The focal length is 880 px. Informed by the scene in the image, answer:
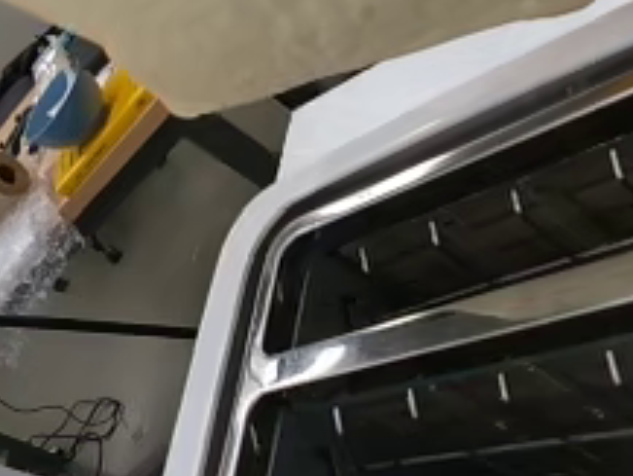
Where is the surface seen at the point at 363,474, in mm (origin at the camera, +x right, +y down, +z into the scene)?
(13, 66, 244)

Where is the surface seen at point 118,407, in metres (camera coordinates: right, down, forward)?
(-0.600, 0.513, 2.666)

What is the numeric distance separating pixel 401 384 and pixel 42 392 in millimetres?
3087

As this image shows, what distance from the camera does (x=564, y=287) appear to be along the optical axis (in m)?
0.173

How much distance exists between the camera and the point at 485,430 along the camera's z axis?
0.222 meters

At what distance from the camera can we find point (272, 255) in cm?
25.7

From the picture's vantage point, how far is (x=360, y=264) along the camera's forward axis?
0.260 metres

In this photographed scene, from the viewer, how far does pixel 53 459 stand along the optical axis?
2.753m

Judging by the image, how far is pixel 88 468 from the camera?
8.582 ft

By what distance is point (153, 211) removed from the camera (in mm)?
3201

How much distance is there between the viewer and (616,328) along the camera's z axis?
170 millimetres

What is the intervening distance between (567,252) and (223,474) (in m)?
0.107

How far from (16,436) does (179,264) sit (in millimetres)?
854

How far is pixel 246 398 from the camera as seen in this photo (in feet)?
0.752

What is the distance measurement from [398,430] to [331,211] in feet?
0.207

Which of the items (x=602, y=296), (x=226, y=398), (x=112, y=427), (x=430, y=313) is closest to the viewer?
(x=602, y=296)

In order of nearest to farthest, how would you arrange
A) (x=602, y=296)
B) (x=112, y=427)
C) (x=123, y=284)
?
(x=602, y=296) < (x=112, y=427) < (x=123, y=284)

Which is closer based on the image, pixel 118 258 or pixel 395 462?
pixel 395 462

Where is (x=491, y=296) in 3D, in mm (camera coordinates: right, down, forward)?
(37, 12, 187)

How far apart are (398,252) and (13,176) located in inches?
53.81

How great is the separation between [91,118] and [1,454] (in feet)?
5.565

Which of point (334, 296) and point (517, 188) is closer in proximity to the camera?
point (517, 188)

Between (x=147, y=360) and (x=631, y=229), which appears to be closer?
(x=631, y=229)
